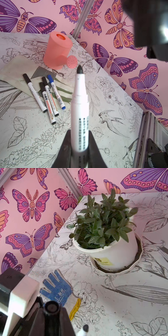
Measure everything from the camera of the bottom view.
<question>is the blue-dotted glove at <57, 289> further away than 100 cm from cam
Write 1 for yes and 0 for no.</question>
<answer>0</answer>
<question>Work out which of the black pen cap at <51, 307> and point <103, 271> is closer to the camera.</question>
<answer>the black pen cap at <51, 307></answer>
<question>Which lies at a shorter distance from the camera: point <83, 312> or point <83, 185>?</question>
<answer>point <83, 312></answer>
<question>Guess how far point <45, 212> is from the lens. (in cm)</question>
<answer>68.4 cm</answer>
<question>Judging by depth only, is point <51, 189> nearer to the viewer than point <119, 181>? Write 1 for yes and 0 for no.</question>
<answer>0</answer>
